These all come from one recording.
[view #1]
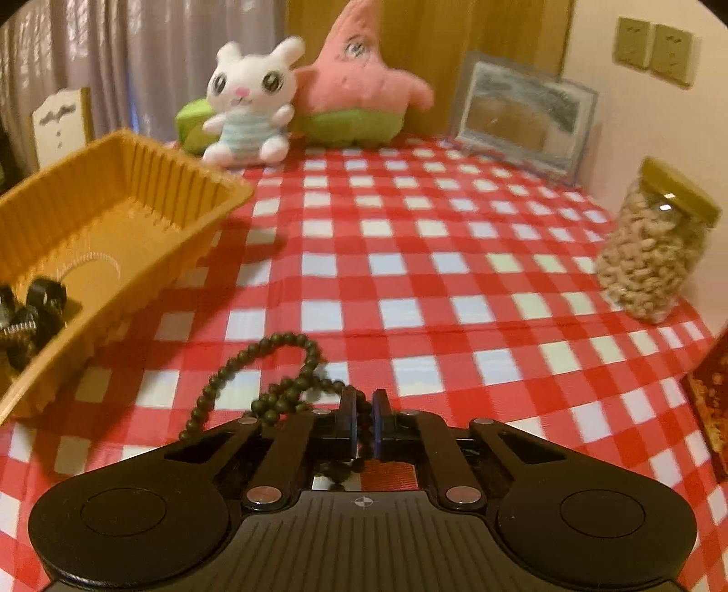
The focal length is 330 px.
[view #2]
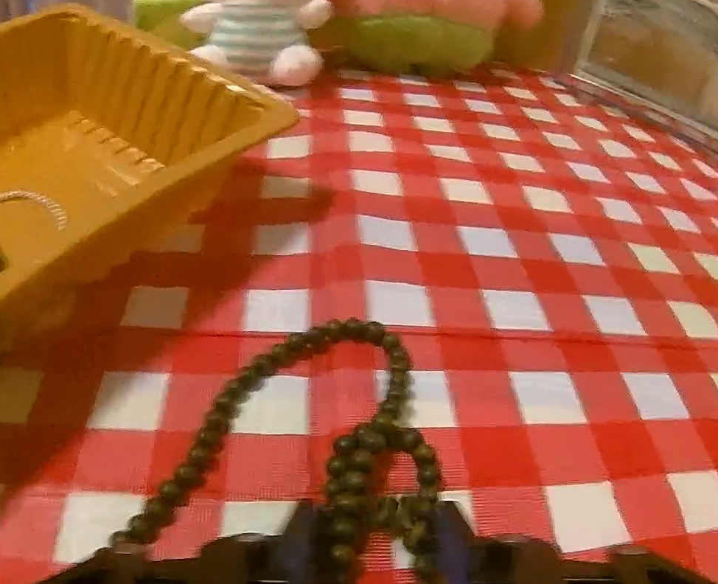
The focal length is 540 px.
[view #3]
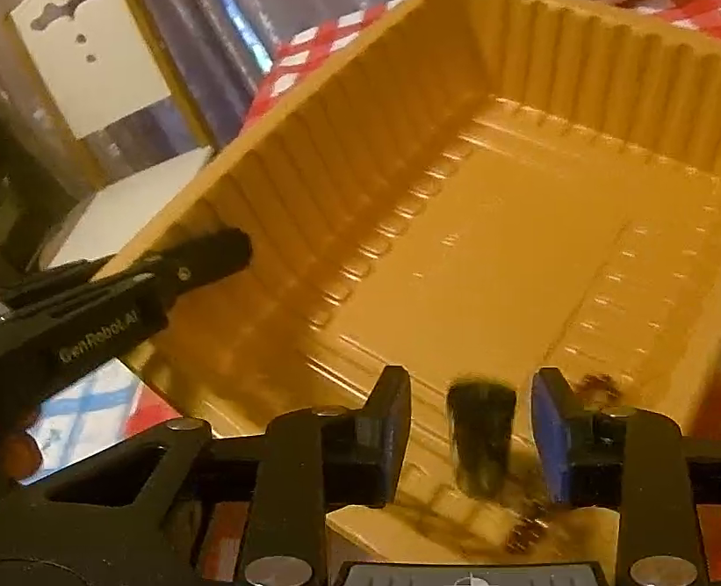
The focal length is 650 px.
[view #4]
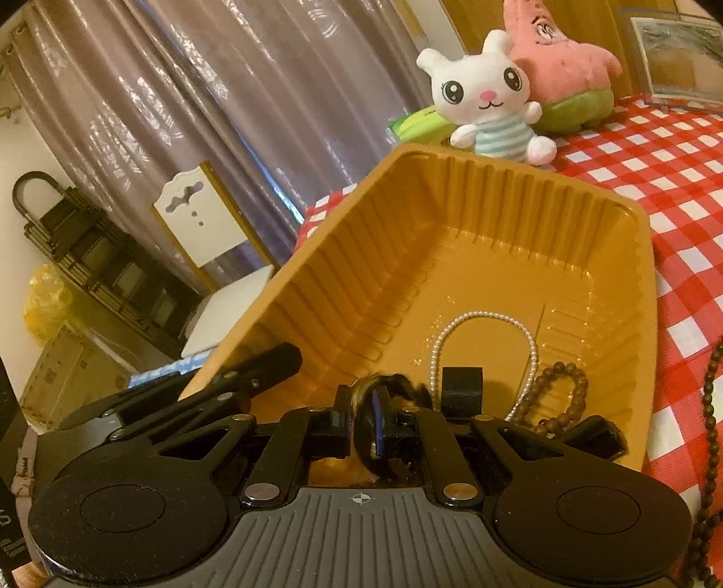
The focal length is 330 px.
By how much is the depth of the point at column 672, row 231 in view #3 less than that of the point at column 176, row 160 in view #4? 1036 mm.
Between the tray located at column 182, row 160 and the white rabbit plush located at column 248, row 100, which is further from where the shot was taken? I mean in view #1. The white rabbit plush.
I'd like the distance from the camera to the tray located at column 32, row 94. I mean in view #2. 310 mm.
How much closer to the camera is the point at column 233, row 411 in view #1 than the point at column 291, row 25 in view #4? 767 mm.
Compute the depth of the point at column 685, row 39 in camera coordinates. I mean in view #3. 267 mm.
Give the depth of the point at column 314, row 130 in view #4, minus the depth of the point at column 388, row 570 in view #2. 1114 mm.
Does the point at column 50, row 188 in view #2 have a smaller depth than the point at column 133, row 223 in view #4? Yep.
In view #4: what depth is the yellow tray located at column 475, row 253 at 271 mm.
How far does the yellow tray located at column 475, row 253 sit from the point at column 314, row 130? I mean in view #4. 1256 mm.
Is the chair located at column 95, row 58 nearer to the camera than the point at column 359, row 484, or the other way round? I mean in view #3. The point at column 359, row 484.
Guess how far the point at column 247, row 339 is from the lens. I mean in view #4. 180 mm.
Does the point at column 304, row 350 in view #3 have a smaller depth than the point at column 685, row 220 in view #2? Yep.
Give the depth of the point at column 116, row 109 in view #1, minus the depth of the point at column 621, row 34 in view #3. 708 mm.
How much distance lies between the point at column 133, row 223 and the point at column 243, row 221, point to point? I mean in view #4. 960 mm.
